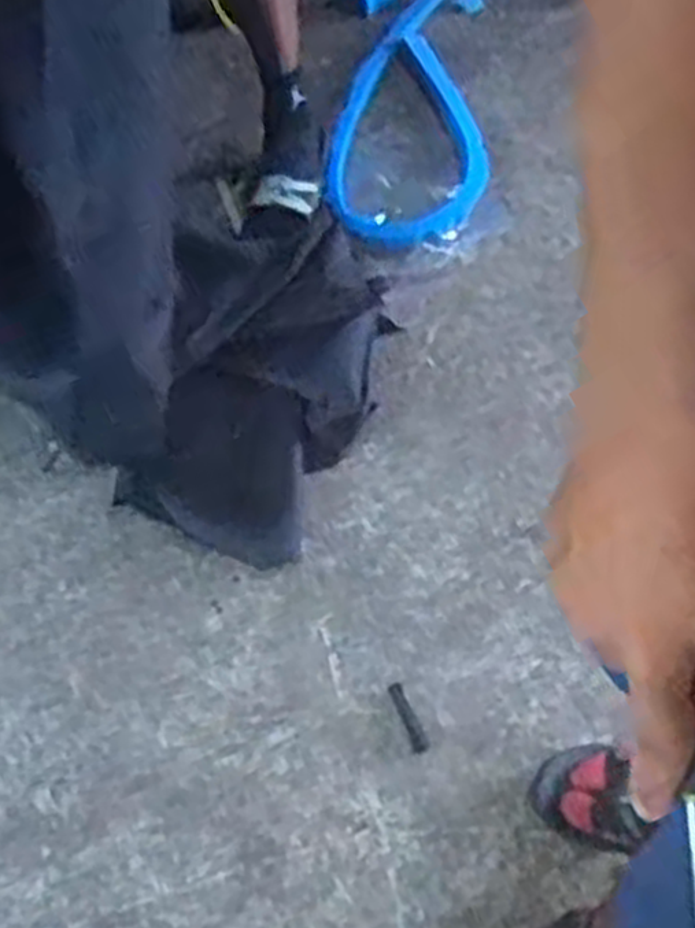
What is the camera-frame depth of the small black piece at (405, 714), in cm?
120.2
